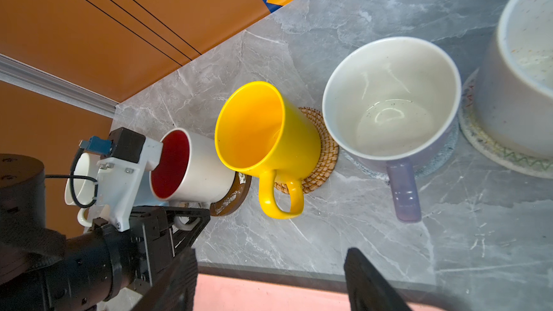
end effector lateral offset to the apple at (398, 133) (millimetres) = Can't see any apple.
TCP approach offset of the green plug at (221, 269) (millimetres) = No green plug visible.
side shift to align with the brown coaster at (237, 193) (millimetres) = left 48
